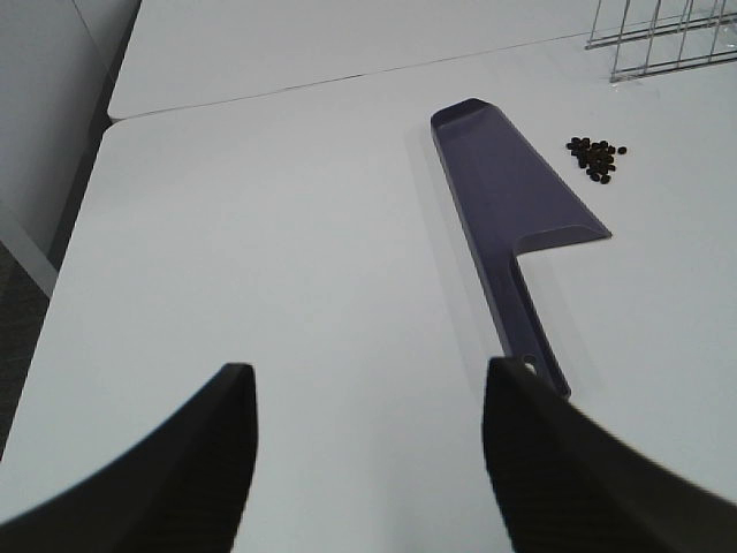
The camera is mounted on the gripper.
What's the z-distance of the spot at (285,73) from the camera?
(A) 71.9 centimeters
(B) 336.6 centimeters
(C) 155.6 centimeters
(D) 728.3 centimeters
A
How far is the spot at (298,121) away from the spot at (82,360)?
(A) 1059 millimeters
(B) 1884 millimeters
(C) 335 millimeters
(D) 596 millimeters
C
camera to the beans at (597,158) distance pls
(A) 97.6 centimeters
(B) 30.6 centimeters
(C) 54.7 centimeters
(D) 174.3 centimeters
C
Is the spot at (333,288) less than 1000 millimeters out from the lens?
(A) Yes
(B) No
A
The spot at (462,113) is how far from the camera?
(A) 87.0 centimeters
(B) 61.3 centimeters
B
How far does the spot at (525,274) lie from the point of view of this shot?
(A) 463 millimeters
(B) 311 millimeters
A
